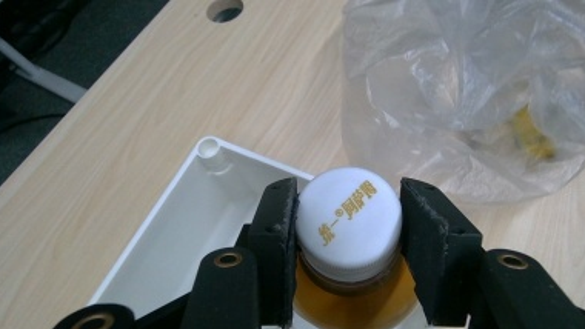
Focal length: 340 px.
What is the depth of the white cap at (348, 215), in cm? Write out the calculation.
Real span ≈ 3.2 cm
Endpoints: (348, 168), (348, 282)
Span in pixels = 282 − 168 = 114 px
Depth = focal length × real span ÷ span in pixels = 340 × 3.2 ÷ 114 = 9.5 cm
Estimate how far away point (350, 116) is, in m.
0.277
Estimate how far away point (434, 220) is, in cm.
8.0
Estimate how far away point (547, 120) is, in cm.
23.3
